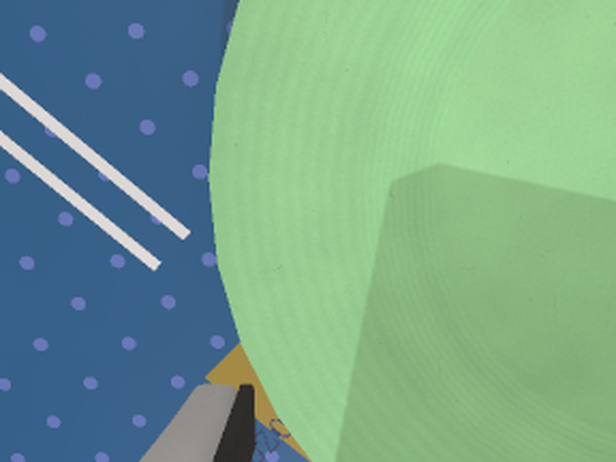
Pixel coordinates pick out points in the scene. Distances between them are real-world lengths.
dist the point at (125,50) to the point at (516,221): 110mm
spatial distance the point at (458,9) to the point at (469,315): 83mm
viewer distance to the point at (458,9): 187mm
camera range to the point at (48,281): 239mm
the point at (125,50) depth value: 209mm
